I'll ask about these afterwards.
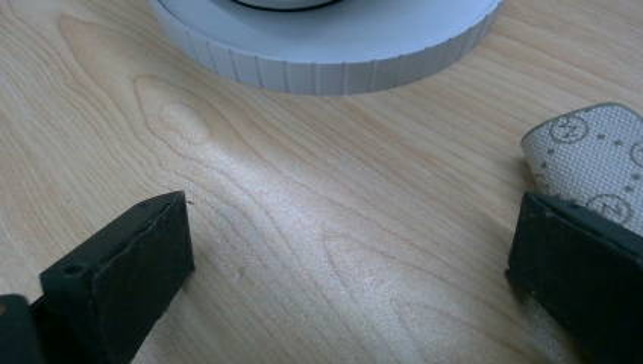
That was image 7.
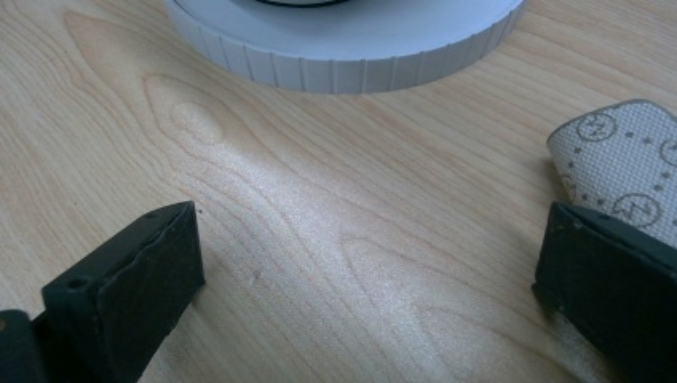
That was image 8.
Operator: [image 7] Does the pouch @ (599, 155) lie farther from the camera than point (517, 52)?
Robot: no
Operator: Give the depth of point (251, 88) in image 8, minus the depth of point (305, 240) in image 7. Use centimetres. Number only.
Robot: 2.9
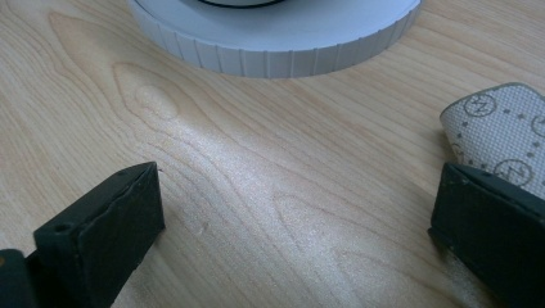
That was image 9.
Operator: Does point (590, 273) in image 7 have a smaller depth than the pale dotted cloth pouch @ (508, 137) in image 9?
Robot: yes
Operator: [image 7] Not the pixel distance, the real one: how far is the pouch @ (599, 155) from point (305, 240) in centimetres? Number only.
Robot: 8.3
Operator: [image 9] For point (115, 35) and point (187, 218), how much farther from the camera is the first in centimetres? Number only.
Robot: 4.3
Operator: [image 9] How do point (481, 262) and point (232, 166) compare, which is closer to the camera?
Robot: point (481, 262)
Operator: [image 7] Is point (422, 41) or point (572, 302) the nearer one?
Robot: point (572, 302)
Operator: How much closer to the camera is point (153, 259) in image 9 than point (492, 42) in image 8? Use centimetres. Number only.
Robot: 3.9
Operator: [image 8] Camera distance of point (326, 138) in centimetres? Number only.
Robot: 11.8
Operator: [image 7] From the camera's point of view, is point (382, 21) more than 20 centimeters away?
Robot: no
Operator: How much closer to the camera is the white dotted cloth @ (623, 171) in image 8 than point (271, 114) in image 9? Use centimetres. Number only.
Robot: 3.1
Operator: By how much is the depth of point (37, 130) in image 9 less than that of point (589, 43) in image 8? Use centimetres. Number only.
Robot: 2.3
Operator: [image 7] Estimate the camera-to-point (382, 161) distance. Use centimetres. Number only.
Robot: 11.1
